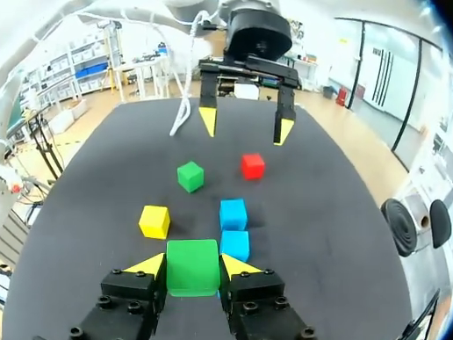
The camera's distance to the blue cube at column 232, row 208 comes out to 22.8 cm.
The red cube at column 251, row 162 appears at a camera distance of 29.2 cm.
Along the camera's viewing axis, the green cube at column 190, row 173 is 27.4 cm out.
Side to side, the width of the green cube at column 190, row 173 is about 3.9 cm.
